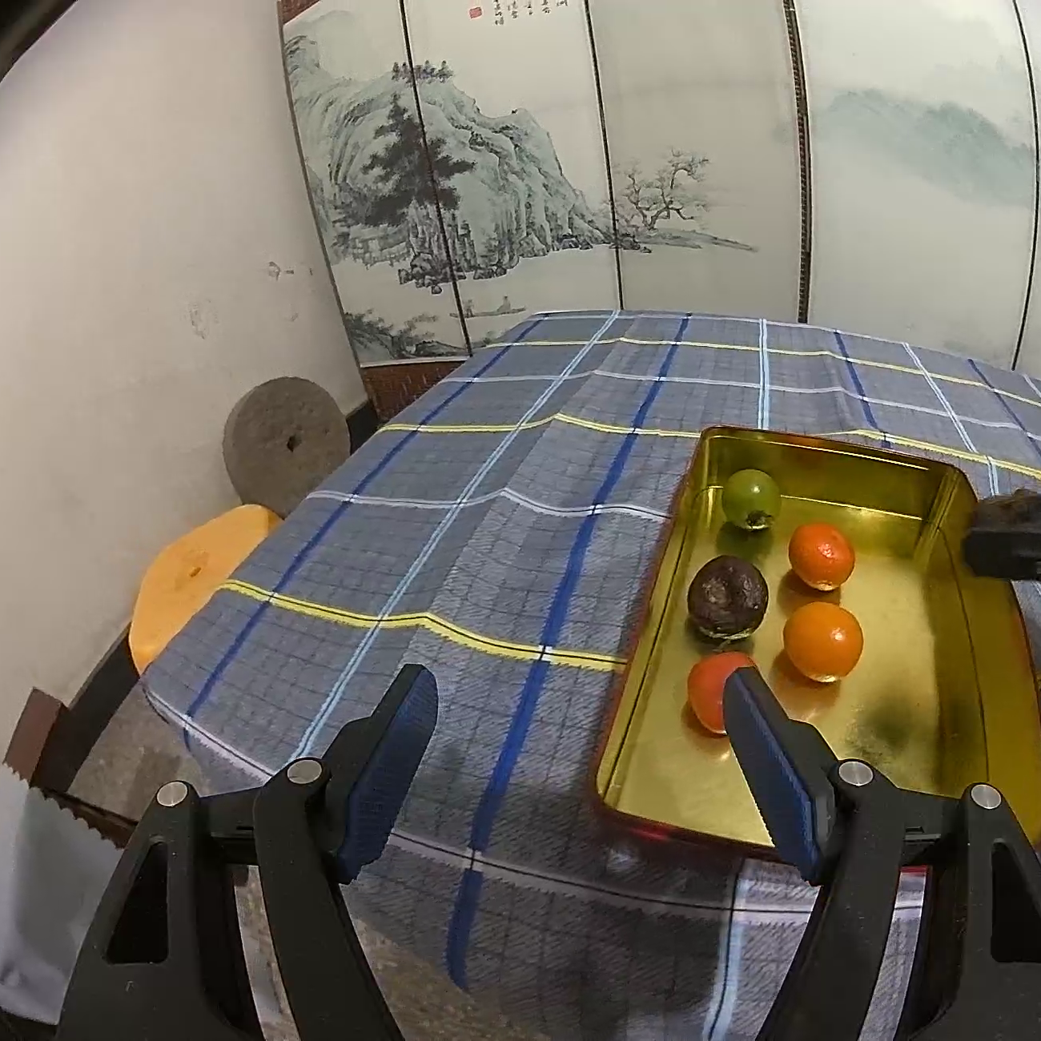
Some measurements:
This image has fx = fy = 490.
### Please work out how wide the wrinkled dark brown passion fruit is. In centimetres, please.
3.9 cm

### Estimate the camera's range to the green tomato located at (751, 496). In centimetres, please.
26.8 cm

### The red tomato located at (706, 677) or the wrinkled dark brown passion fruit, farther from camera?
the wrinkled dark brown passion fruit

